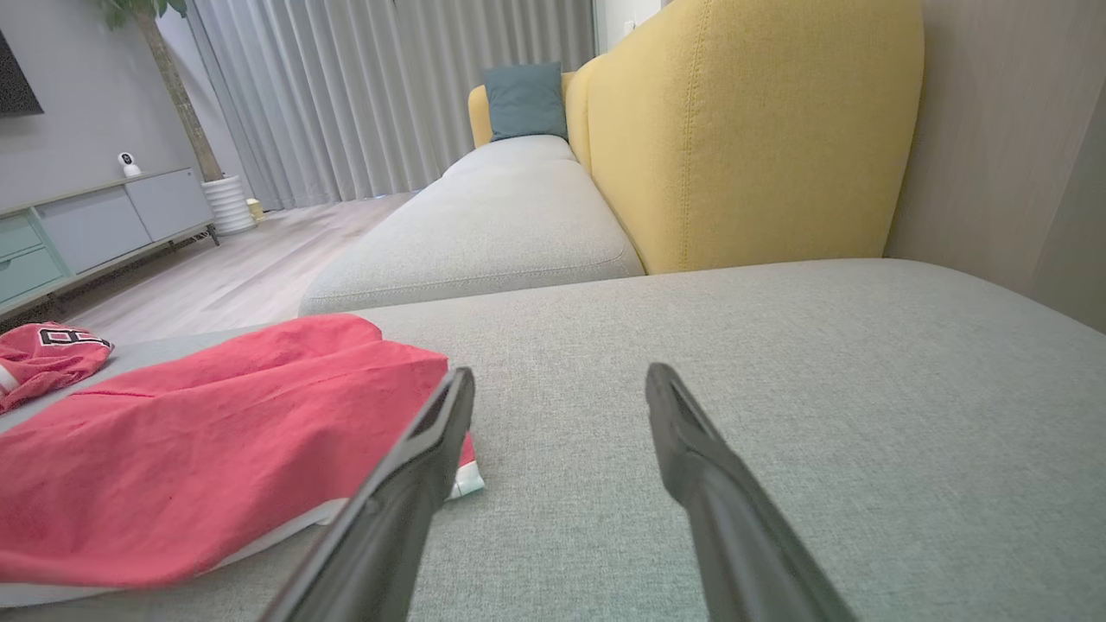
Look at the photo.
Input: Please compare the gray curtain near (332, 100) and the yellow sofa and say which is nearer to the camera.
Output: The yellow sofa.
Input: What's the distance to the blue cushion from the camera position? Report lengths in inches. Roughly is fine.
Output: 99 inches.
